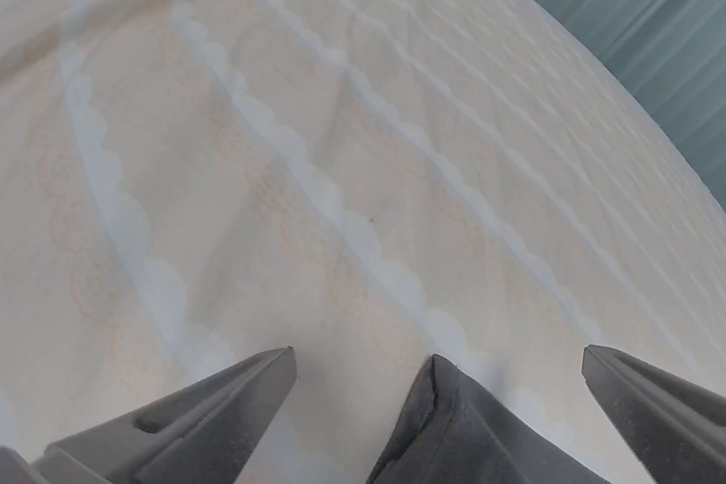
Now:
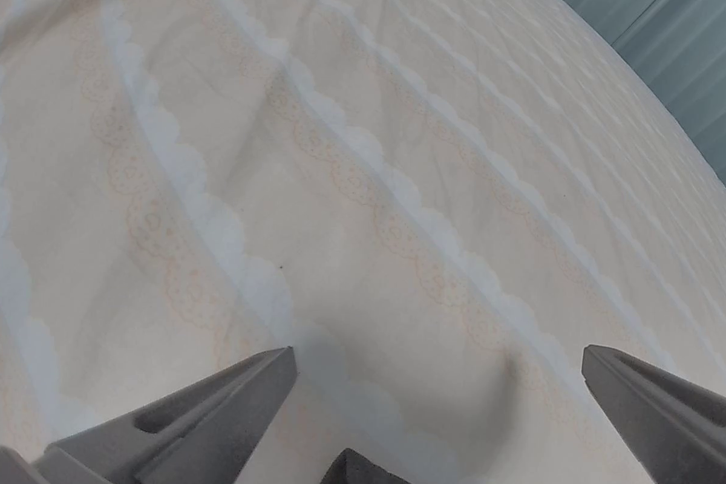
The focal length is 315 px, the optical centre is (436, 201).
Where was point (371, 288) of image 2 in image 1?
[435, 239]
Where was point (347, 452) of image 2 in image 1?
[434, 357]
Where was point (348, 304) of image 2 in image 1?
[421, 249]
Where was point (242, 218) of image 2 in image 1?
[337, 183]
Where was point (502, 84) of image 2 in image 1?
[509, 93]
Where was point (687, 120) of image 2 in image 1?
[671, 128]
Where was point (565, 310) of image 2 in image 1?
[574, 270]
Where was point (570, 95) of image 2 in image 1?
[565, 104]
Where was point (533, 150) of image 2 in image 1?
[539, 147]
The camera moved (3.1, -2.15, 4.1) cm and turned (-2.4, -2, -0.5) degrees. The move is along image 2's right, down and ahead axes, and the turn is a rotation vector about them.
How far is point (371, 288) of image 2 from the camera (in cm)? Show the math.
Same point in image 1: (435, 239)
Lens distortion: small
Without the rotation = (435, 239) rotated by (2.4, 2, 0.5) degrees = (446, 226)
Disparity in x = 446 - 371 = 75 px
Pixels from centre = 446 - 436 = 10 px
Depth = (focal length * move right - pixels from centre * move ahead) / disparity = (315 * 3.1 - 10 * 4.1) / 75 = (976.5 - 41) / 75 = 935.5 / 75 = 12.5 cm
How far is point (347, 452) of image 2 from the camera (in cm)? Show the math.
Same point in image 1: (434, 357)
Lens distortion: too large to triangulate
Depth ≈ 8.5 cm
